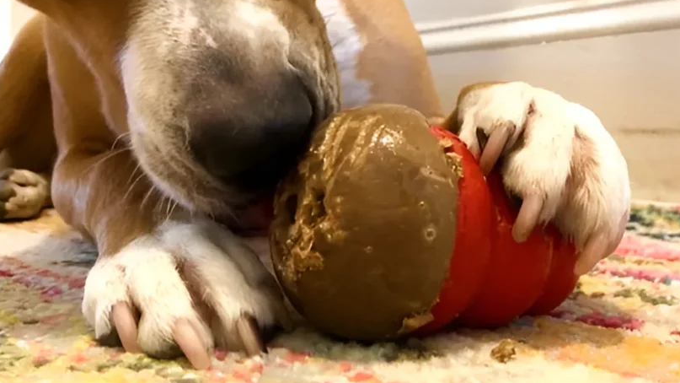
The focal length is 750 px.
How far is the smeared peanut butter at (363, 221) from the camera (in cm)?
21.1
